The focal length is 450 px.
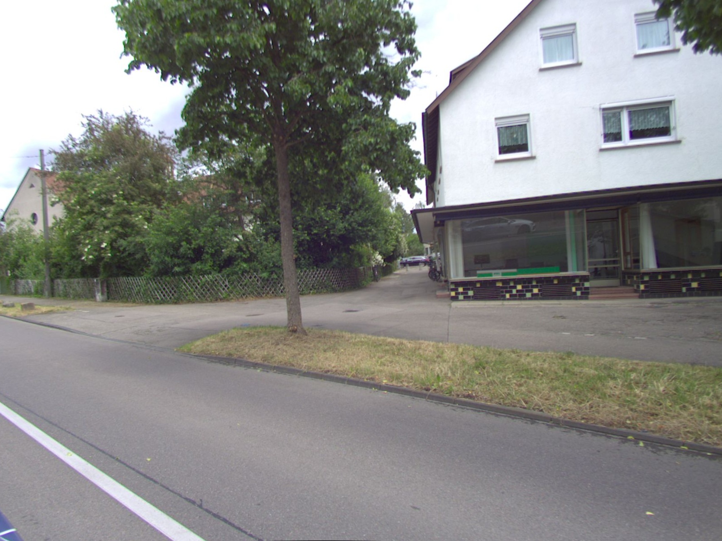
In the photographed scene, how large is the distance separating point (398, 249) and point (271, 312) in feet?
81.8

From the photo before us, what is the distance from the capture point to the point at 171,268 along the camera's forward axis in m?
19.2

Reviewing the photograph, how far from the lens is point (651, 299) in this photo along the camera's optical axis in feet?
42.9

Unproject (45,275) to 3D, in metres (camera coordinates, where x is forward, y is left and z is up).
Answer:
(26.48, 19.56, -0.29)

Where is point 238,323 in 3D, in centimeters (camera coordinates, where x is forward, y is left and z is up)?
(1210, 334, -140)

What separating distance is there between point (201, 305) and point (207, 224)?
3513mm

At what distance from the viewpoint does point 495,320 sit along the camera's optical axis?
34.2ft

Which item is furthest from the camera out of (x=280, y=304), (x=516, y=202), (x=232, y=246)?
(x=232, y=246)

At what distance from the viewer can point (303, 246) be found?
68.4ft

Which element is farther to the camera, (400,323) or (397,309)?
(397,309)

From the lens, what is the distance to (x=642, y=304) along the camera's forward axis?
1202 cm

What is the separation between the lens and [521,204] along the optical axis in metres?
13.7

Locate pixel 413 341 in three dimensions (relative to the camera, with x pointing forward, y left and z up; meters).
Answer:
(8.40, -0.95, -1.26)

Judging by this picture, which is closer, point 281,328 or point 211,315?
point 281,328

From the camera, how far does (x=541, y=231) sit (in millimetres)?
19751

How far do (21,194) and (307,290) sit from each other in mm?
55041

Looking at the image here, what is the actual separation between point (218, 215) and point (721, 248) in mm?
19782

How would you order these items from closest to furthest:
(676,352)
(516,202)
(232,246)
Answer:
1. (676,352)
2. (516,202)
3. (232,246)

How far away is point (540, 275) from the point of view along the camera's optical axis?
46.2 feet

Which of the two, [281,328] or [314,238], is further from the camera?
[314,238]

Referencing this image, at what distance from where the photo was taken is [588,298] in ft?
45.2

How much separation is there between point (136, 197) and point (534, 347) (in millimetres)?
19729

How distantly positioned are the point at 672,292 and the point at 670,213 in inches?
279
